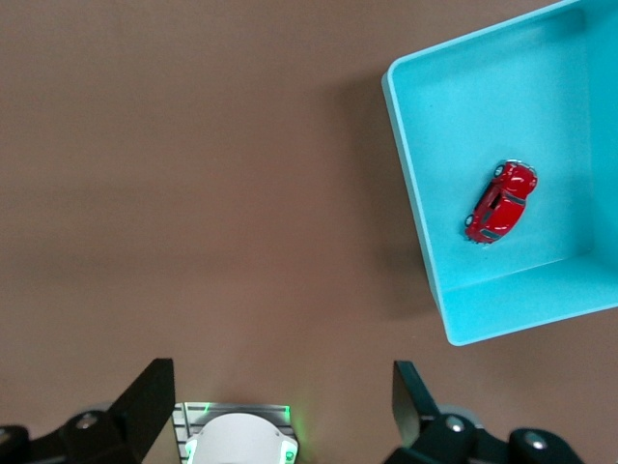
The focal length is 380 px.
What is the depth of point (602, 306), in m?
0.410
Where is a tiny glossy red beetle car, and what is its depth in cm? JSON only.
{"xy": [498, 210], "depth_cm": 44.0}
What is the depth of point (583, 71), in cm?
41.5
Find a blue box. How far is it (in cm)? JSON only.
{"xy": [522, 89], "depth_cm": 42.3}
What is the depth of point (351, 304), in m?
0.531
